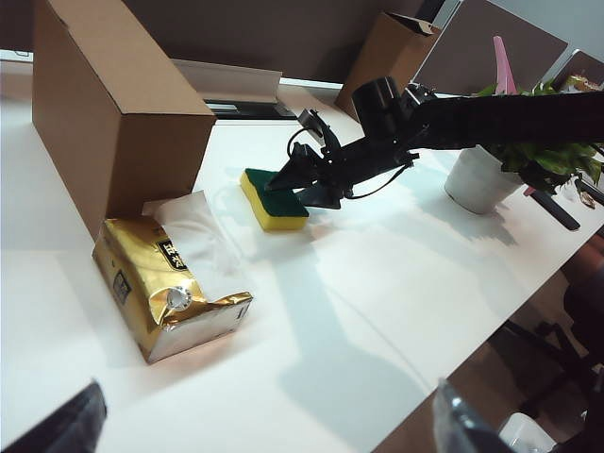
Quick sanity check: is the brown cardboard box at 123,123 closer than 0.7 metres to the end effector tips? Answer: Yep.
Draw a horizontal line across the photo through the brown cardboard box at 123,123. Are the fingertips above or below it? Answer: Below.
